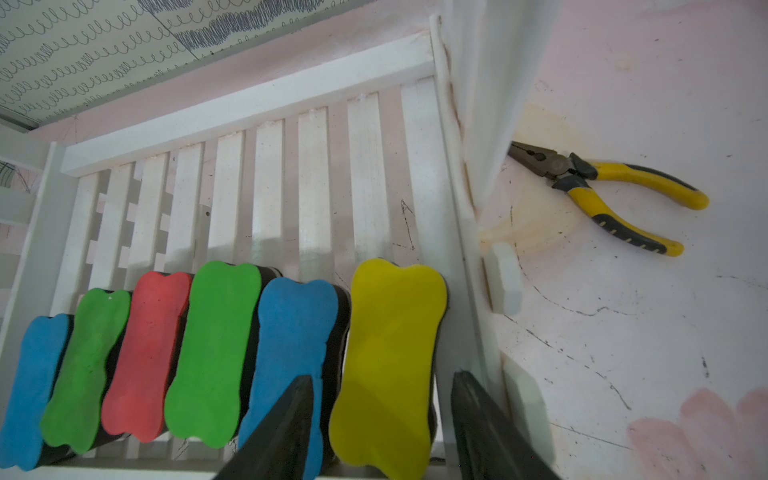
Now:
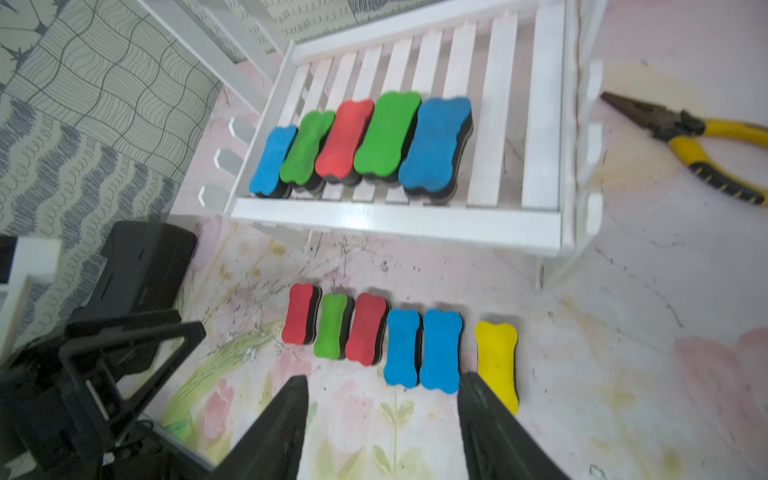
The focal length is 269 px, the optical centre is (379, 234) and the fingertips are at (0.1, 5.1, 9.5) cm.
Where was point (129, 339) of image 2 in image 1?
out of view
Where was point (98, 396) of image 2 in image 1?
out of view
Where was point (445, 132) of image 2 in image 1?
[305, 352]
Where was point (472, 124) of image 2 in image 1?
[347, 306]
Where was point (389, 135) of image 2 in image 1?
[218, 358]
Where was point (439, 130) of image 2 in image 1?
[295, 346]
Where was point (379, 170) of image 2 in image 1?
[206, 436]
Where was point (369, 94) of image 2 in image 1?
[192, 230]
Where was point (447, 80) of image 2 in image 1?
[300, 206]
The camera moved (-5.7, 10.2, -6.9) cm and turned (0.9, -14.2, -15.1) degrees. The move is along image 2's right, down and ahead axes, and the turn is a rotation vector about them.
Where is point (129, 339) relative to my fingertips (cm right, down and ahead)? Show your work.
Same point in image 1: out of view, so can't triangulate
Depth by eye ≈ 18.9 cm
Right of the camera ≈ -17.6 cm
Down from the camera ≈ 6.9 cm
Offset = (right, down, depth) − fingertips = (-17.6, 6.9, 18.9) − (0.1, 5.1, 9.5) = (-17.7, 1.8, 9.4) cm
Between the fingers? no
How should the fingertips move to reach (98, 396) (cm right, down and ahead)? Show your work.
Same point in image 1: out of view, so can't triangulate
Depth by eye ≈ 17.2 cm
Right of the camera ≈ -18.1 cm
Down from the camera ≈ 9.7 cm
Offset = (right, down, depth) − fingertips = (-18.1, 9.7, 17.2) − (0.1, 5.1, 9.5) = (-18.2, 4.6, 7.7) cm
Between the fingers? no
